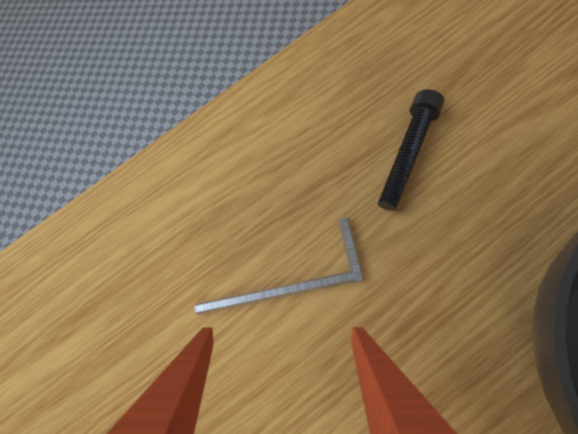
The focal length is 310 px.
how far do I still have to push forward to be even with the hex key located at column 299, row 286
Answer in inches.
2.0 in.

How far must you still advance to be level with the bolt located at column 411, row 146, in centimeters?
7.8 cm.

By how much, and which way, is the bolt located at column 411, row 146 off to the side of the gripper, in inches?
2.6 in right.

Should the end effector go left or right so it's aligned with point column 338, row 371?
Right.

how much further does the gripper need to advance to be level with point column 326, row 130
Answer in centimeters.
10.4 cm.

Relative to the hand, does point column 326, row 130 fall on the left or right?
Right.

